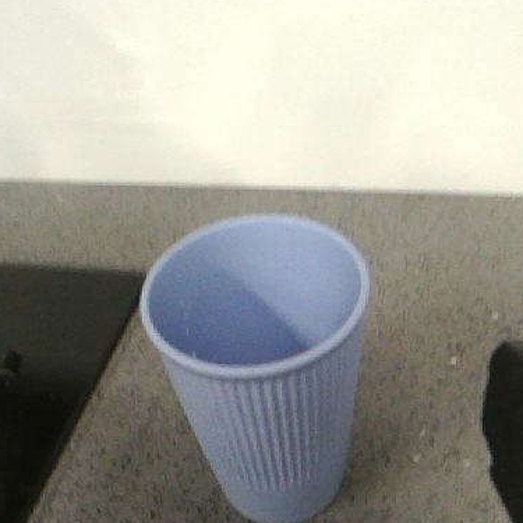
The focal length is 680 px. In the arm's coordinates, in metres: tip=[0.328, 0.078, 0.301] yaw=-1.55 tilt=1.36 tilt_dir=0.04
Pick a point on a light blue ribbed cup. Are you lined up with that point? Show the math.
Light blue ribbed cup: at (254, 306)
Where the gripper would land if it went straight down: below the picture
Error right in the picture ~ -0.014 m
Error up in the picture ~ 0.144 m
Picture right, in the arm's axes = (cos(yaw), sin(yaw)) = (cos(-1.55), sin(-1.55)) = (0.021, -1.000)
Picture up, in the arm's axes = (-sin(yaw), cos(yaw)) = (1.000, 0.021)
Move = error right * picture right + error up * picture up = -0.014 * (0.021, -1.000) + 0.144 * (1.000, 0.021) = (0.144, 0.017) m
Target = tip + move = (0.328, 0.078) + (0.144, 0.017) = (0.472, 0.095) m
Distance to move = sqrt(0.144**2 + 0.017**2) = 0.145 m
Lined up (within 0.02 m)? 0.145 >= 0.02, so no
